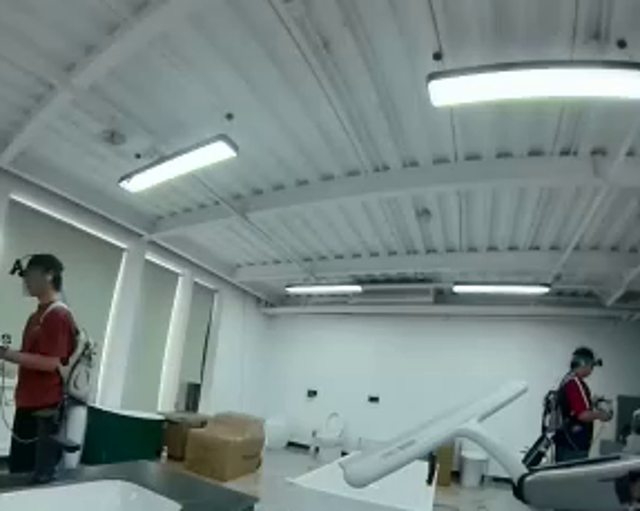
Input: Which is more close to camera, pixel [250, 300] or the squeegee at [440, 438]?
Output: squeegee at [440, 438]
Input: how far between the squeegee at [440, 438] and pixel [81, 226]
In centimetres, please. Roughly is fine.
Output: 422
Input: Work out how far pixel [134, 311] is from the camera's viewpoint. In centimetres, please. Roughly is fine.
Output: 384
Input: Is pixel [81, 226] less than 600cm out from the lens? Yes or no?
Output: yes
